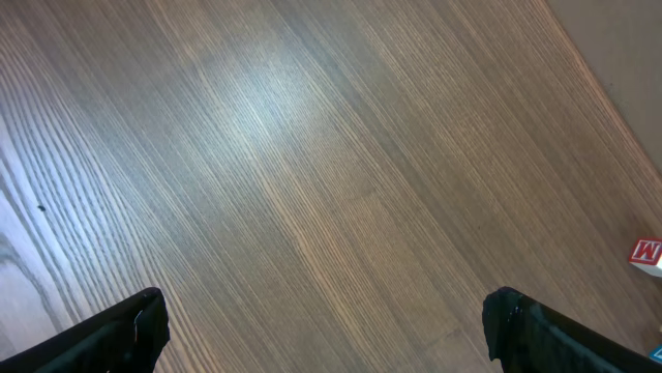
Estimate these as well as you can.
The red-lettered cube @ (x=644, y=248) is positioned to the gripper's right.
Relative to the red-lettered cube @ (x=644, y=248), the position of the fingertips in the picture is lower.
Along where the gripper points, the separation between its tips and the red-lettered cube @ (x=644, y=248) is 8.4 in.
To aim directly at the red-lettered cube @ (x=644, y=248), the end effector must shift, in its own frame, down.
